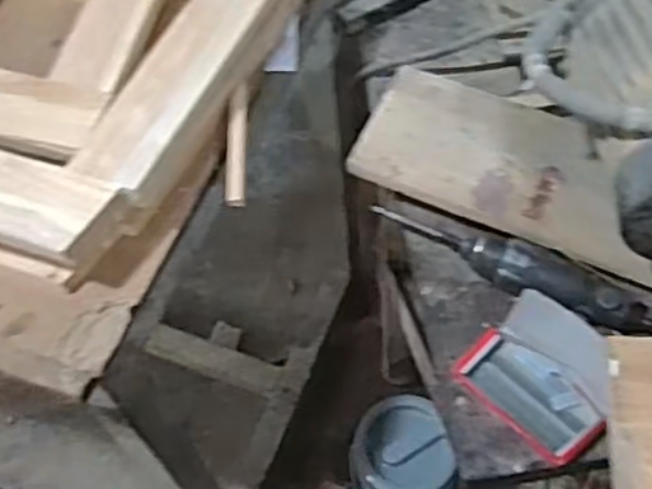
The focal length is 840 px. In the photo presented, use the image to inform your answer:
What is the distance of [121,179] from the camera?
761 millimetres

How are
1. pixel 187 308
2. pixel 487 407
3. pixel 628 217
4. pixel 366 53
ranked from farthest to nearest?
pixel 187 308 → pixel 366 53 → pixel 487 407 → pixel 628 217

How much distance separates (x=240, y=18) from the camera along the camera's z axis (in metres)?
0.842

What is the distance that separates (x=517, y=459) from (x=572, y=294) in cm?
16.6

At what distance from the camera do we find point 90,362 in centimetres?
76.1

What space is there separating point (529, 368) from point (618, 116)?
259mm

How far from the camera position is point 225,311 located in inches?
66.23

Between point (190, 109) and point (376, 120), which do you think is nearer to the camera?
point (190, 109)

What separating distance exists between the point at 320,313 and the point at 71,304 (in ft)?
2.942

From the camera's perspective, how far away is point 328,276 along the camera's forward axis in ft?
5.582

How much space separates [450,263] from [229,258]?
942 millimetres

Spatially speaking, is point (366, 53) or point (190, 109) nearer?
point (190, 109)

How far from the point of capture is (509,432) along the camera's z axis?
0.784 meters

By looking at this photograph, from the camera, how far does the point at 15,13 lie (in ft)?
3.337

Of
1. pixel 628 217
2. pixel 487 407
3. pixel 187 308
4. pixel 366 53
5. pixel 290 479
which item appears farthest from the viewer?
pixel 187 308

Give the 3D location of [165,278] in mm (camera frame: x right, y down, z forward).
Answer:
(-162, 34, 852)

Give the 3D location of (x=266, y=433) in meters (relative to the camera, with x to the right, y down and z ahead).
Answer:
(-0.104, 0.331, 1.485)

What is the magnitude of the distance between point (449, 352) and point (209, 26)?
0.409 meters

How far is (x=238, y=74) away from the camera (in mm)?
857

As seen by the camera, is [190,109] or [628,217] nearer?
[628,217]

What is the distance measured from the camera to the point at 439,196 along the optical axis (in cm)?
87.5

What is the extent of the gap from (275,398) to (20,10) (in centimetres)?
80.2

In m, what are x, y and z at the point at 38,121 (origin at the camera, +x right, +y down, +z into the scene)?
(-0.275, -0.118, 0.803)
